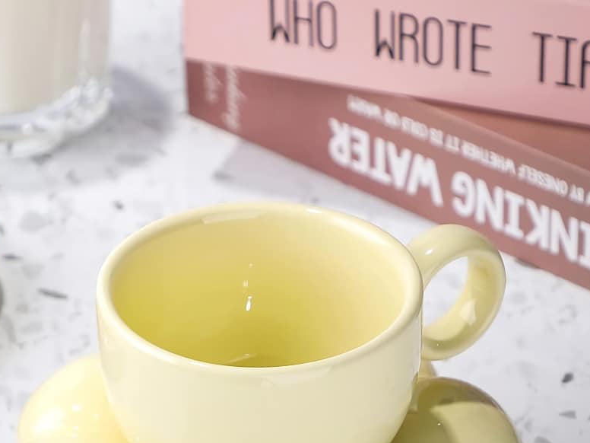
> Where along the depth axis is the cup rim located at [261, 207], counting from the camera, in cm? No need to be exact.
46
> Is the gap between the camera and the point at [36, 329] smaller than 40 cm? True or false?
false
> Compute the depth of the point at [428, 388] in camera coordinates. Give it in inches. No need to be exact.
18
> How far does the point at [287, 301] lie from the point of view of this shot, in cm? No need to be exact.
48
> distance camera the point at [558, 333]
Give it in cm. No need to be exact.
58
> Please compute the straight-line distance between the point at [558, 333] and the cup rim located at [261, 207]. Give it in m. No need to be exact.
0.16
